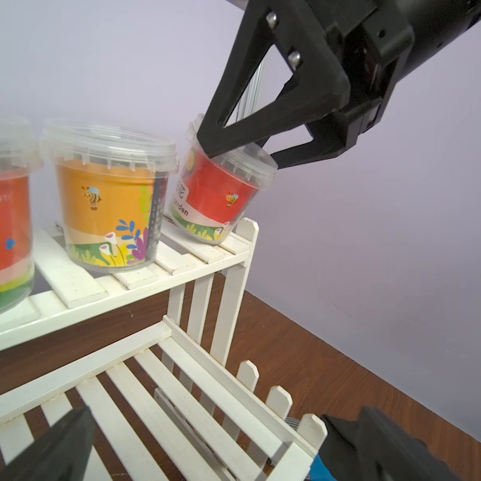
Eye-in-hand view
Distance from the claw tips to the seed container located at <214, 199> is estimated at 0.12 m.
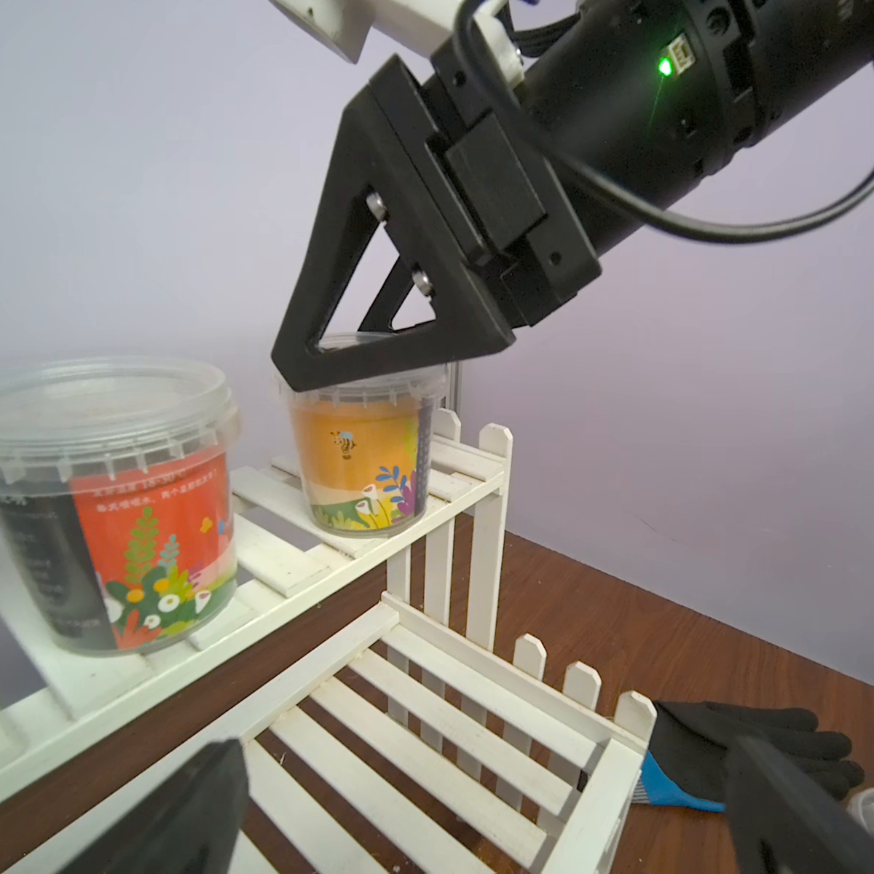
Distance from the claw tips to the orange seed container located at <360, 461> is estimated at 0.11 m.
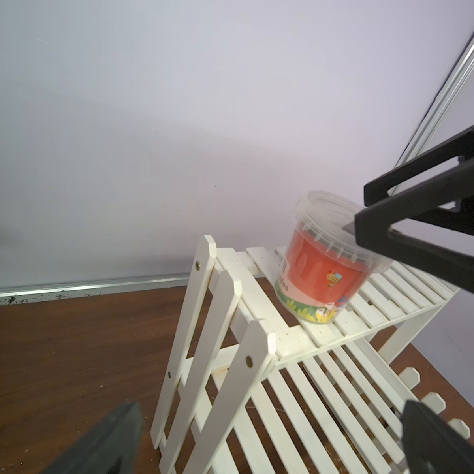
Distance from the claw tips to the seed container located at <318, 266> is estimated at 0.08 m.
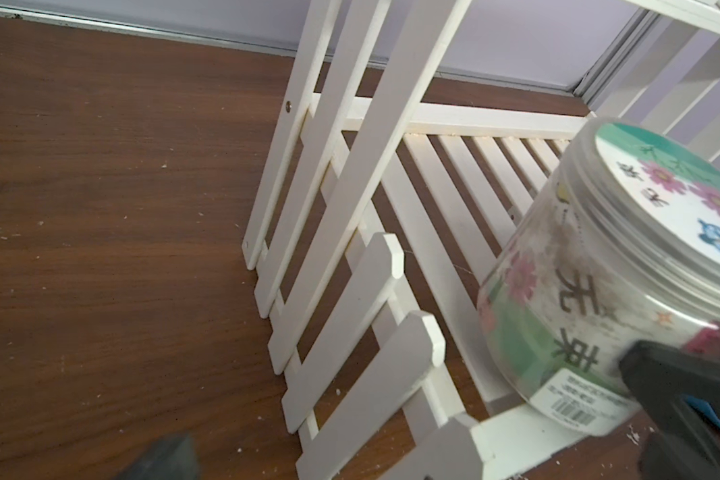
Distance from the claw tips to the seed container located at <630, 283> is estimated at 0.09 m.
